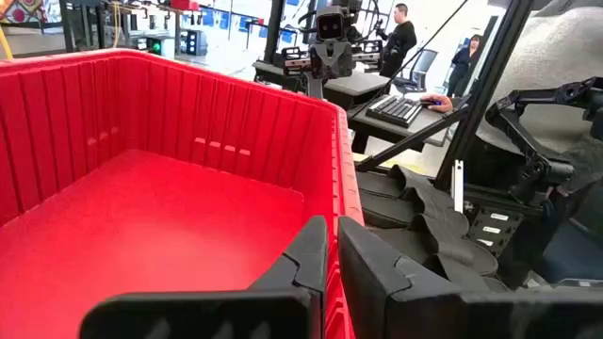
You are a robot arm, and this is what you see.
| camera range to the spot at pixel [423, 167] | 0.93 m |
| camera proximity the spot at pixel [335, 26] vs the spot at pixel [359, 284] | the spot at pixel [359, 284] |
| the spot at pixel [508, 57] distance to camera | 0.67 m |
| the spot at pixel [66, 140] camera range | 0.44 m |
